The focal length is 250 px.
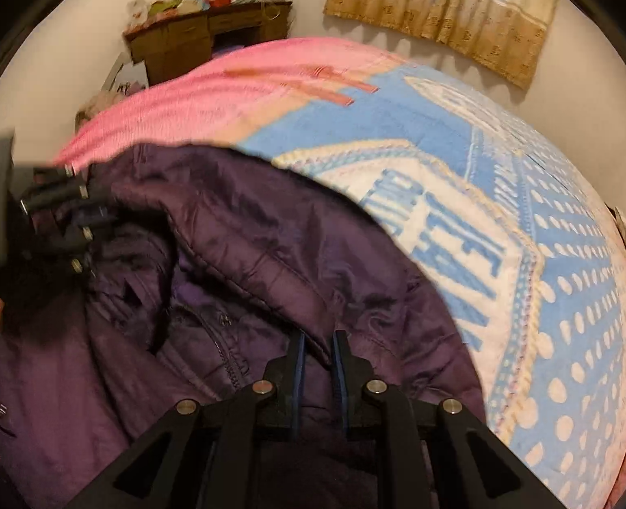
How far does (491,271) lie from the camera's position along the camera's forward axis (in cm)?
19.7

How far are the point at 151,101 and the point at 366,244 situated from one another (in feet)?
1.451

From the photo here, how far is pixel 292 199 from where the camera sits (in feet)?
0.590

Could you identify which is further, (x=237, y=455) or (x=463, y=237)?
(x=463, y=237)

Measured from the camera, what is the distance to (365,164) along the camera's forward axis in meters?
0.253

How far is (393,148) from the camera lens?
0.916 feet

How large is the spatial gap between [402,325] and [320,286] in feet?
0.181

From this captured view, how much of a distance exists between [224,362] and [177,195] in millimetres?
121

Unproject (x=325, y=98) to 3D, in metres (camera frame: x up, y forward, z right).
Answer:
(0.252, 0.339, 0.020)

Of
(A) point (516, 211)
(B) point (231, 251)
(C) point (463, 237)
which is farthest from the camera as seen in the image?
(A) point (516, 211)

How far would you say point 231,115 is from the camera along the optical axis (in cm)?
28.9

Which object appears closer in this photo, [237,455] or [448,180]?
[237,455]

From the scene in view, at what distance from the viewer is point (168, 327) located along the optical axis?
0.136 metres

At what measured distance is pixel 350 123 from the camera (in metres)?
0.300

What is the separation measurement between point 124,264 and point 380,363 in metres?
0.185

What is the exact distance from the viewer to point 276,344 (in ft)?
0.417

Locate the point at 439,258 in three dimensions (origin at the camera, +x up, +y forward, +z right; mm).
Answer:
(-2, 197, 111)

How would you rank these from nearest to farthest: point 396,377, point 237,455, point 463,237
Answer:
point 237,455, point 396,377, point 463,237

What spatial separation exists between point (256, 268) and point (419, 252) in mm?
136

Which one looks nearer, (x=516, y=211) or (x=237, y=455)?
(x=237, y=455)

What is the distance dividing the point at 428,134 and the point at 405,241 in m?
0.234

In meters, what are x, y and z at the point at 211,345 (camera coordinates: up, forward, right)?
(-0.052, 0.129, -0.060)

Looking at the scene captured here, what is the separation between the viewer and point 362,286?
145mm
